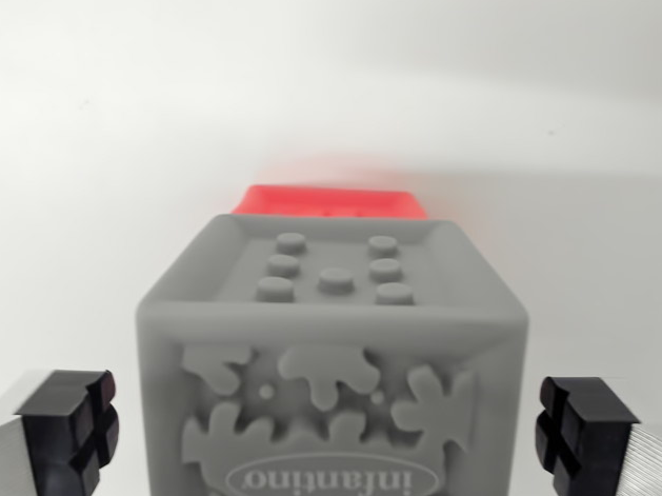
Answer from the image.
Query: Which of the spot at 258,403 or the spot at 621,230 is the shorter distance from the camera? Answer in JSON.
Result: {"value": "spot at 258,403"}
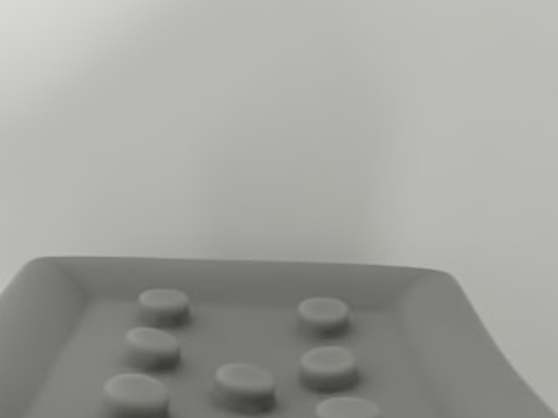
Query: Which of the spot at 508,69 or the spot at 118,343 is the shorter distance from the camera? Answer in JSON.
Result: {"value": "spot at 118,343"}
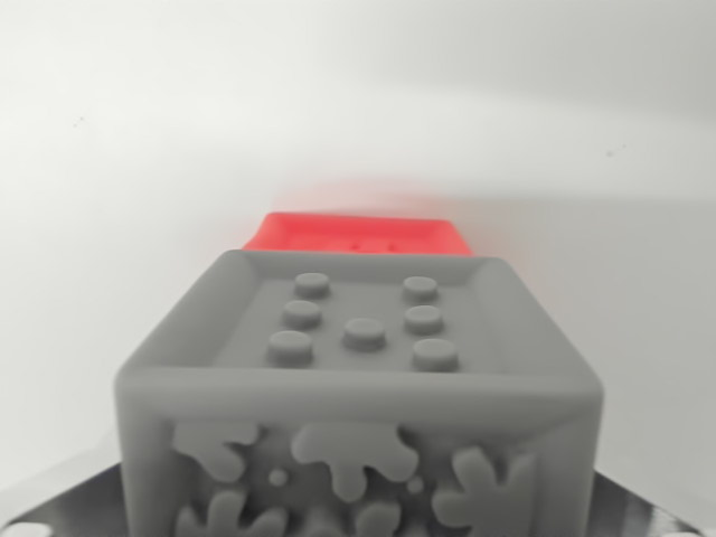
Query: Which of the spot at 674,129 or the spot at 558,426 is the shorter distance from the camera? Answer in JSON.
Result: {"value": "spot at 558,426"}
